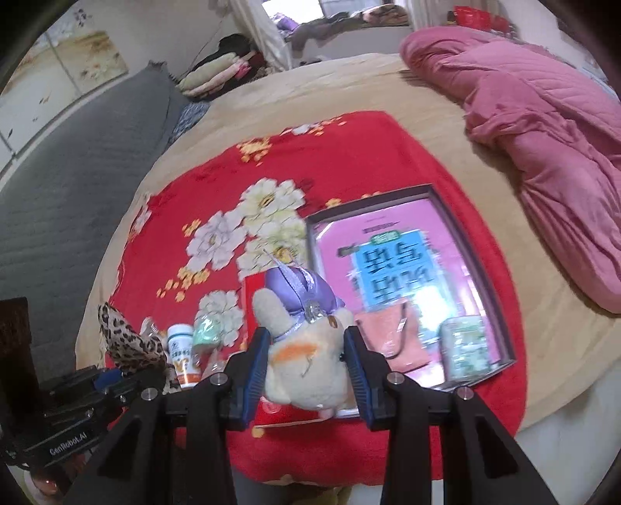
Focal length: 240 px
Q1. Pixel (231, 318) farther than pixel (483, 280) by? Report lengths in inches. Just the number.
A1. 4.3

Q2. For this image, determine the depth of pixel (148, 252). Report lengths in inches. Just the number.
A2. 21.5

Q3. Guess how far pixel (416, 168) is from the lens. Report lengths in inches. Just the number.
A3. 16.0

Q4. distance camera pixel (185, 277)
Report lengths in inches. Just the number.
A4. 17.7

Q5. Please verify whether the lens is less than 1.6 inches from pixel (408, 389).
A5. No.

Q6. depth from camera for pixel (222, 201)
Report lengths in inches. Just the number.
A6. 21.1

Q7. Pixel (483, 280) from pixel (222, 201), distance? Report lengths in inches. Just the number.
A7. 21.8

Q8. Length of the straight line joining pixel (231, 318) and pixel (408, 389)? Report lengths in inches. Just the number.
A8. 13.0

